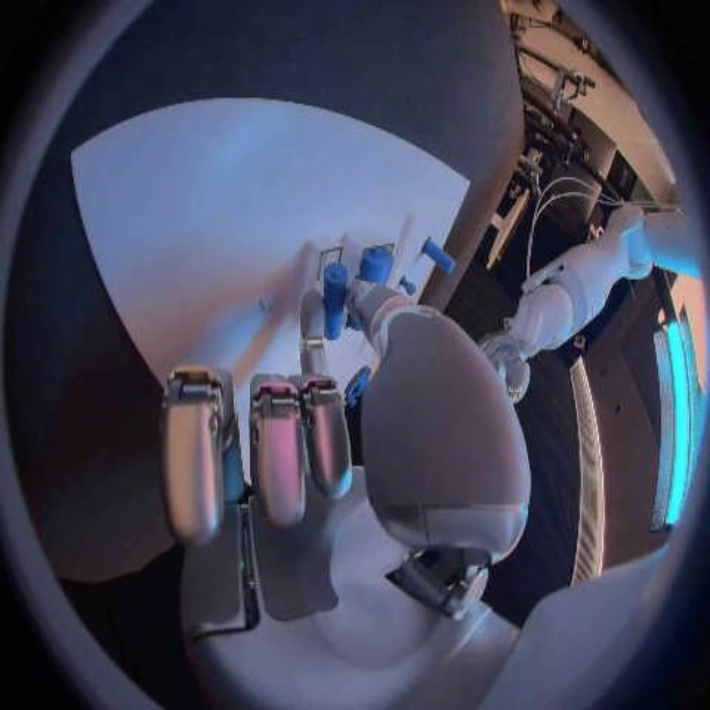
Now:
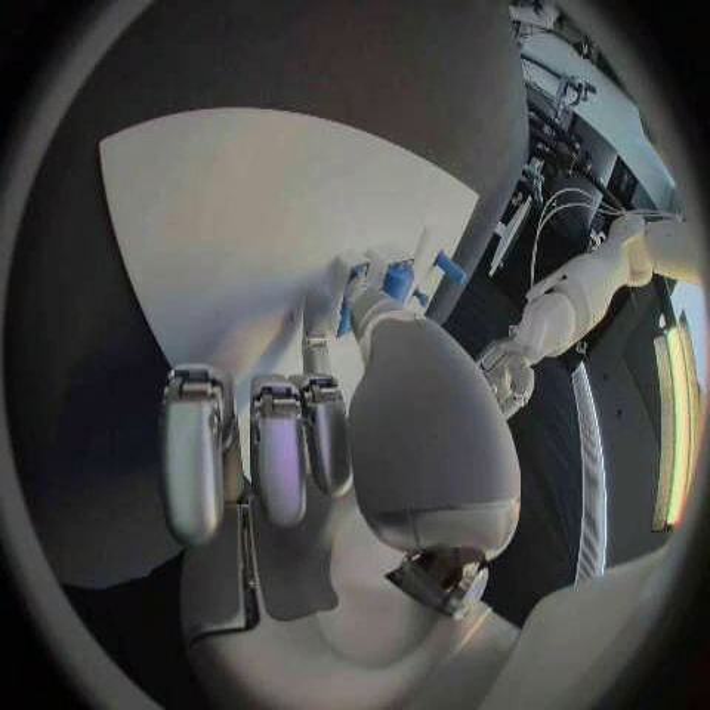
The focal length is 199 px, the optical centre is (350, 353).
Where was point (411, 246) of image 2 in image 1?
[395, 233]
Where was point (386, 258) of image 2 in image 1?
[363, 243]
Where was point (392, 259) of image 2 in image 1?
[369, 244]
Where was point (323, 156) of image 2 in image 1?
[289, 143]
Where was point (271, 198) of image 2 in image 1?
[236, 191]
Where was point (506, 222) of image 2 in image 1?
[503, 215]
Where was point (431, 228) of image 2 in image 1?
[417, 215]
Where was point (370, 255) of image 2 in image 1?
[345, 240]
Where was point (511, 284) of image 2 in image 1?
[507, 276]
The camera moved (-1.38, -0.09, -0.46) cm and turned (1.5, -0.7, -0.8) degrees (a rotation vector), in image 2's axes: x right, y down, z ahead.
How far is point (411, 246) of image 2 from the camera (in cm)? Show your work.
Match in image 1: (395, 233)
Lens distortion: too large to triangulate
Depth ~ 18.8 cm
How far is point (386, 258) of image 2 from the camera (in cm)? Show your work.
Match in image 1: (363, 243)
Lens distortion: too large to triangulate
Depth ~ 14.5 cm
